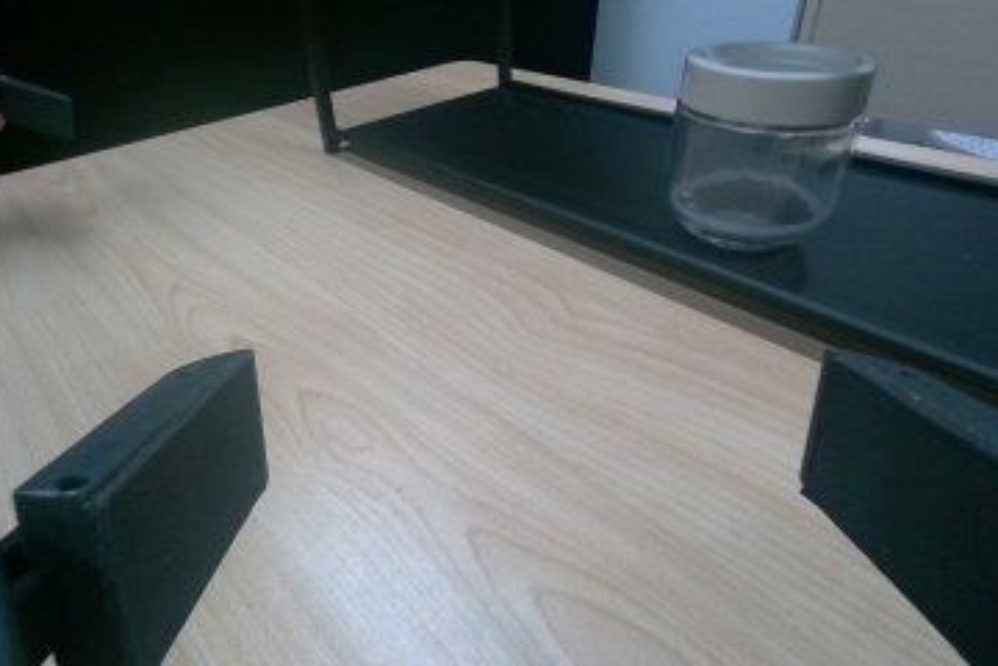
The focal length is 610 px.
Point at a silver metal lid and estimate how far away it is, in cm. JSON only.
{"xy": [752, 81], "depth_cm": 24.3}
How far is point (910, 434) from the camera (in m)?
0.07
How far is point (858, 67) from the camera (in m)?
0.25
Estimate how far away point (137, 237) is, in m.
0.38
